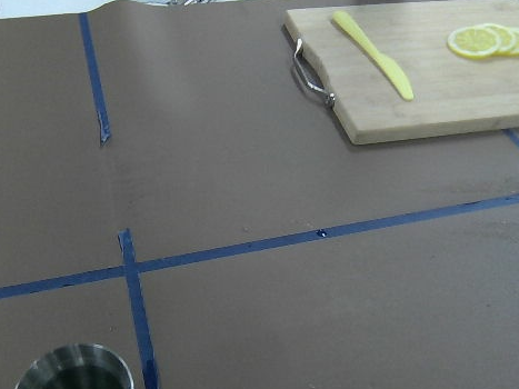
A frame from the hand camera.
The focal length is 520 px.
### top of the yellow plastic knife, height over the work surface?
It reaches 1.0 inches.

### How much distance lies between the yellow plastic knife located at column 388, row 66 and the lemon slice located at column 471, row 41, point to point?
That's roughly 4.8 inches.

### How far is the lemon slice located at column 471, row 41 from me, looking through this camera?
The lemon slice located at column 471, row 41 sits about 23.3 inches away.

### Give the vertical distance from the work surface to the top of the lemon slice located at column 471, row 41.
Its top is 1.1 inches up.

